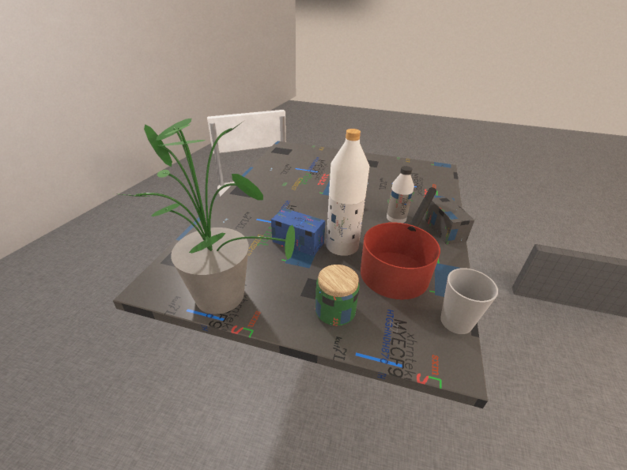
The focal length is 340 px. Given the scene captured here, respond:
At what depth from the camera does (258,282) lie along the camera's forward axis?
2.572 ft

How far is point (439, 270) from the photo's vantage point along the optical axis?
2.732 ft

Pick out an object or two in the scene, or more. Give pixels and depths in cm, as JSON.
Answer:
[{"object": "box", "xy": [449, 220], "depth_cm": 89.0}, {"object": "bottle", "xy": [347, 196], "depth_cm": 76.5}, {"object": "pot", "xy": [400, 253], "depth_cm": 87.4}]

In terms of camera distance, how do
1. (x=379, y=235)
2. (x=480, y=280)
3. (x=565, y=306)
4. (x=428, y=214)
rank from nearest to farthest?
(x=480, y=280) → (x=379, y=235) → (x=428, y=214) → (x=565, y=306)

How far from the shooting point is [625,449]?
4.251 ft

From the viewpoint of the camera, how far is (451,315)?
0.659 meters

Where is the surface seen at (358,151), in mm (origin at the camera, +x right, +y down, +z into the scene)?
(98, -181, 728)

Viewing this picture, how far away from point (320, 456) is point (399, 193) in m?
1.017

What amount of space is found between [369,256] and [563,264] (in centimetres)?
156.1

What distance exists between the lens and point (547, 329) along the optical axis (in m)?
1.750

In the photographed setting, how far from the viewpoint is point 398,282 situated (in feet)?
2.362

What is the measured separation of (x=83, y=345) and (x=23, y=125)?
55.40 inches

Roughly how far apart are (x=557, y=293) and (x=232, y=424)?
5.933ft

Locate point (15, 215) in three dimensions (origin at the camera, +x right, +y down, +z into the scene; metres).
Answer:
(-1.856, -0.123, 2.098)

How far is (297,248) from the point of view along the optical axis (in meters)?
0.876

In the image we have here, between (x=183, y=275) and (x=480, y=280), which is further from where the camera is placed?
(x=480, y=280)

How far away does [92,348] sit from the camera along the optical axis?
5.229ft

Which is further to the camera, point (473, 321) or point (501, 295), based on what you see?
point (501, 295)
